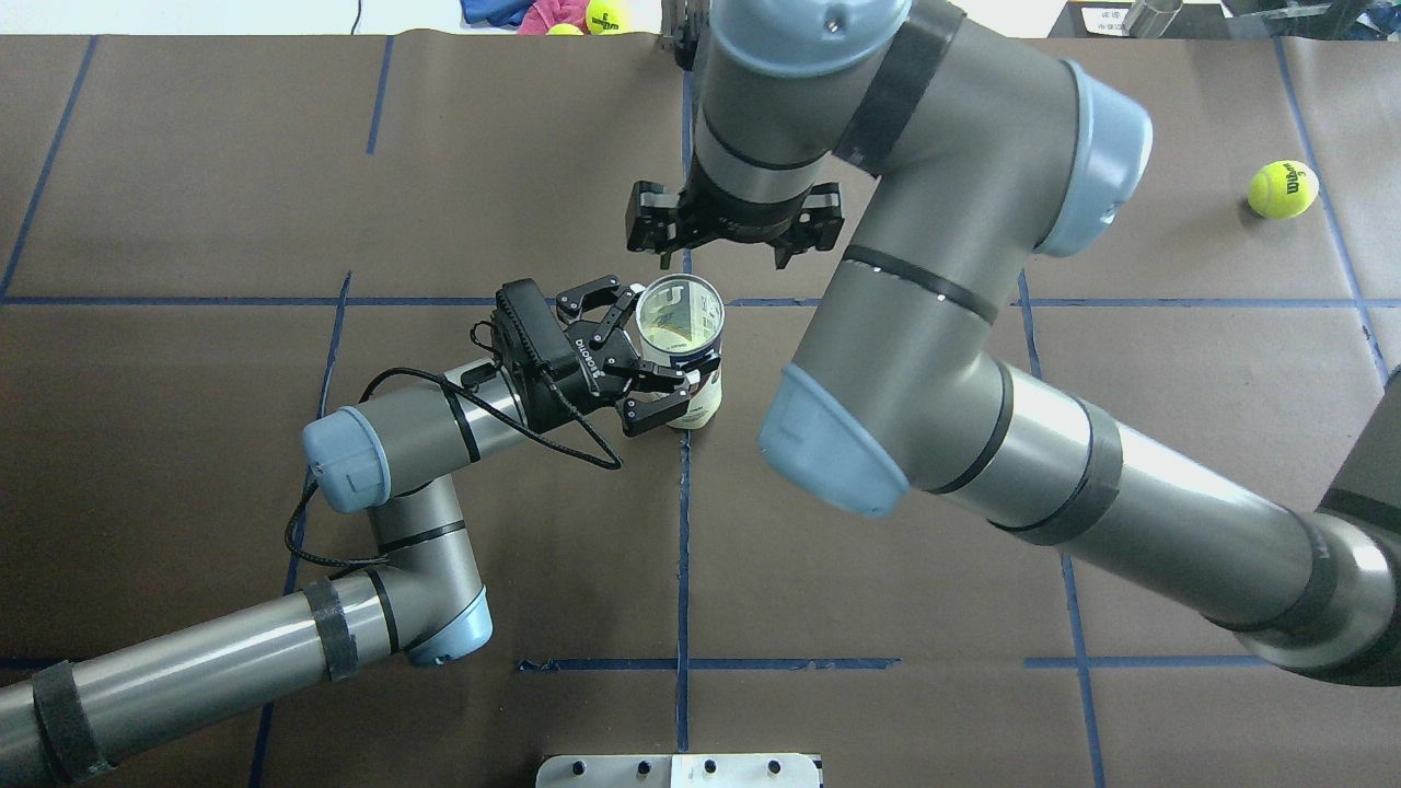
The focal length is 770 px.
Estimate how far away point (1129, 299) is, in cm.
90.1
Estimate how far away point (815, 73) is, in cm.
31.8
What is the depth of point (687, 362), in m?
0.656
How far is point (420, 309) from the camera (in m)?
0.891
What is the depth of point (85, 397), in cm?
85.0
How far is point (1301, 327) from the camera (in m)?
0.895
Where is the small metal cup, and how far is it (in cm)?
(1144, 18), 107.6 cm
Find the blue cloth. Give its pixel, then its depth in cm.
(499, 13), 117.3 cm
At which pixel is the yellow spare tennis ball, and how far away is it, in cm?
(602, 16), 112.4 cm
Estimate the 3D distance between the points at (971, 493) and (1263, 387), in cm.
71.0
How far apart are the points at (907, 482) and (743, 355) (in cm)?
53.5
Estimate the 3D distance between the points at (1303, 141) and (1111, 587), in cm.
66.2
